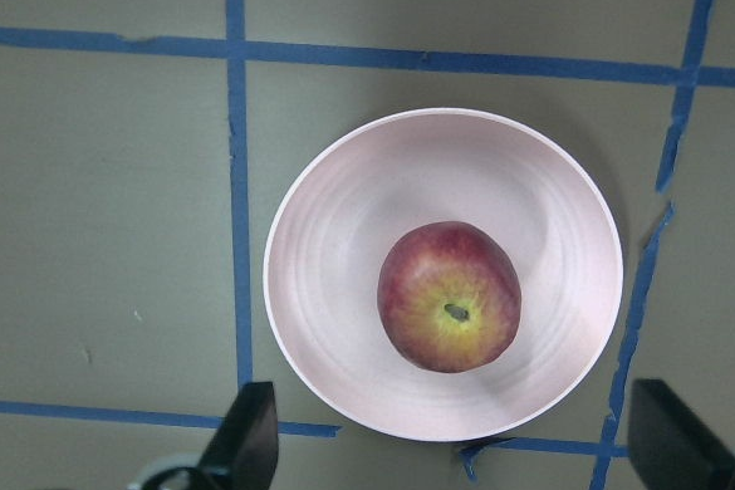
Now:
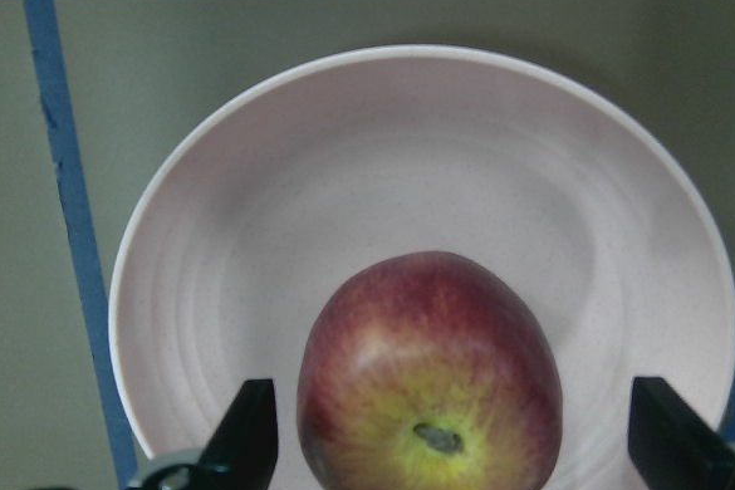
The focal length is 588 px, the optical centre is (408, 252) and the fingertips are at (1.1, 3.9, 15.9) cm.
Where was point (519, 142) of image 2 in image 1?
[507, 161]
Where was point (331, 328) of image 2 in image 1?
[401, 255]
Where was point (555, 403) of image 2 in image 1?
[517, 297]
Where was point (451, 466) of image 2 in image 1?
[462, 327]
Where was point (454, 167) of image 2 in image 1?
[469, 173]
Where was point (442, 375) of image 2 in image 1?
[461, 278]
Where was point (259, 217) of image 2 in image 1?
[351, 196]
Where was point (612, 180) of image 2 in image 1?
[559, 186]
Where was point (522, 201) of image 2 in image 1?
[507, 195]
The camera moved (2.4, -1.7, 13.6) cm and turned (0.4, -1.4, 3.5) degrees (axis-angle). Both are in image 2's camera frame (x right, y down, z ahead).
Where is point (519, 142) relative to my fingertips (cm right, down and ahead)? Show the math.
Same point in image 1: (507, 161)
Lens distortion: small, but the shift is too small to rely on once the turn is undone
Depth ≈ 17.8 cm
Right of the camera = (x − centre x) × depth / focal length = (519 − 408) × 17.8 / 588 = 3.4 cm
Down from the camera = (y − centre y) × depth / focal length = (142 − 252) × 17.8 / 588 = -3.3 cm
Offset = (right, down, depth) − fingertips = (3.4, -3.3, 17.8) − (1.1, 3.9, 15.9) = (2.3, -7.2, 1.9) cm
If I closed now, would that point be between the fingertips? no
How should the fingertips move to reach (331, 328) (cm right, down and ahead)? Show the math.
Same point in image 1: (401, 255)
Lens distortion: small
Corrected for the turn = (401, 255) rotated by (-0.4, 1.4, -3.5) degrees = (416, 259)
Shift in x = 416 − 331 = 85 px
Pixels from centre = 416 − 408 = 8 px
Depth = (focal length × move right − pixels from centre × move ahead) / shift = (588 × 2.4 − 8 × 13.6) / 85 = (1411.2 − 108.8) / 85 = 1302.4 / 85 = 15.3 cm
Right of the camera = (x − centre x) × depth / focal length = (331 − 408) × 15.3 / 588 = -2.0 cm
Down from the camera = (y − centre y) × depth / focal length = (328 − 252) × 15.3 / 588 = 2.0 cm
Offset = (right, down, depth) − fingertips = (-2.0, 2.0, 15.3) − (1.1, 3.9, 15.9) = (-3.1, -1.9, -0.6) cm
If I closed now, would that point be between the fingertips? no
